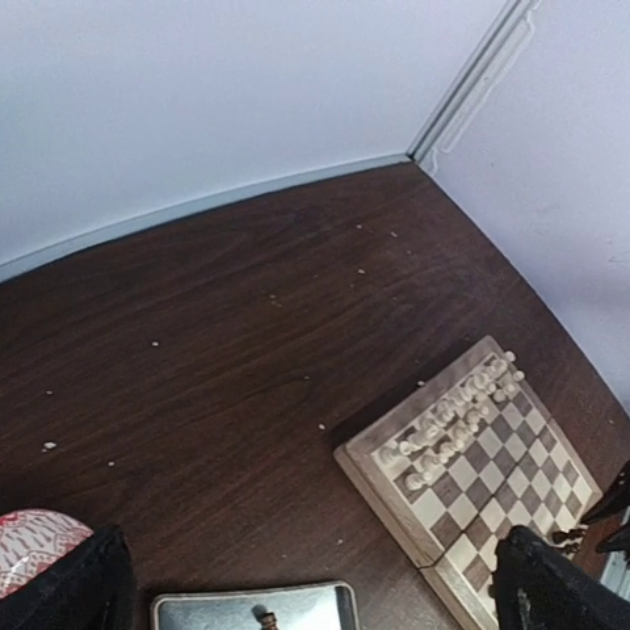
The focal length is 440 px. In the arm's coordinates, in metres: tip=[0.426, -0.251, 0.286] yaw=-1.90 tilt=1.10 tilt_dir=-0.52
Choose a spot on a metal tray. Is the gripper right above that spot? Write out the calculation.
Metal tray: at (318, 607)
Spot straight below the gripper: (191, 588)
Offset right in the image ≈ 0.107 m
Offset up in the image ≈ -0.009 m
Image right, in the arm's axes = (cos(yaw), sin(yaw)) = (cos(-1.90), sin(-1.90)) = (-0.323, -0.946)
Image up, in the arm's axes = (-sin(yaw), cos(yaw)) = (0.946, -0.323)
Move = offset right × image right + offset up × image up = 0.107 × (-0.323, -0.946) + (-0.009) × (0.946, -0.323) = (-0.043, -0.098) m
New position = tip + move = (0.426, -0.251) + (-0.043, -0.098) = (0.383, -0.349) m
Length of the move = √((-0.043)² + (-0.098)²) = 0.107 m
Lined up (within 0.02 m)? 0.107 ≥ 0.02, so no
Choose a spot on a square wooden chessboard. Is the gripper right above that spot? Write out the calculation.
Square wooden chessboard: at (470, 460)
Spot straight below the gripper: (191, 588)
Offset right in the image ≈ 0.271 m
Offset up in the image ≈ 0.137 m
Image right, in the arm's axes = (cos(yaw), sin(yaw)) = (cos(-1.90), sin(-1.90)) = (-0.323, -0.946)
Image up, in the arm's axes = (-sin(yaw), cos(yaw)) = (0.946, -0.323)
Move = offset right × image right + offset up × image up = 0.271 × (-0.323, -0.946) + 0.137 × (0.946, -0.323) = (0.042, -0.301) m
New position = tip + move = (0.426, -0.251) + (0.042, -0.301) = (0.468, -0.552) m
Length of the move = √(0.042² + (-0.301)²) = 0.304 m
Lined up (within 0.02 m)? 0.304 ≥ 0.02, so no
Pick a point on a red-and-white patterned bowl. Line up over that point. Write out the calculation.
Red-and-white patterned bowl: at (24, 541)
Spot straight below the gripper: (191, 588)
Offset right in the image ≈ -0.132 m
Offset up in the image ≈ 0.010 m
Image right, in the arm's axes = (cos(yaw), sin(yaw)) = (cos(-1.90), sin(-1.90)) = (-0.323, -0.946)
Image up, in the arm's axes = (-sin(yaw), cos(yaw)) = (0.946, -0.323)
Move = offset right × image right + offset up × image up = -0.132 × (-0.323, -0.946) + 0.010 × (0.946, -0.323) = (0.052, 0.122) m
New position = tip + move = (0.426, -0.251) + (0.052, 0.122) = (0.478, -0.129) m
Length of the move = √(0.052² + 0.122²) = 0.133 m
Lined up already (within 0.02 m)? 0.133 ≥ 0.02, so no
